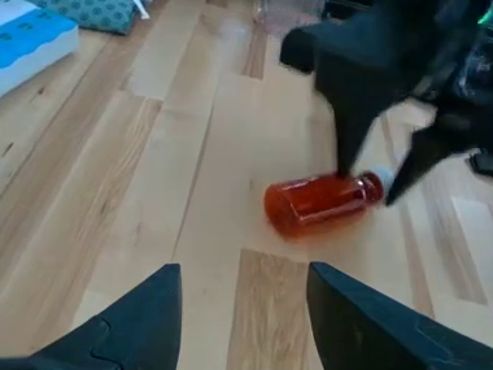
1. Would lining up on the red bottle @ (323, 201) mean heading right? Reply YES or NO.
YES
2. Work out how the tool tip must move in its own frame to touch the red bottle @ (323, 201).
7.0 centimeters right / 4.1 centimeters down / 18.6 centimeters forward
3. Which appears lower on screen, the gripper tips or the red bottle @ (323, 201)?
the gripper tips
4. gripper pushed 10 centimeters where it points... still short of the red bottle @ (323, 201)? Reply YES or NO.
YES
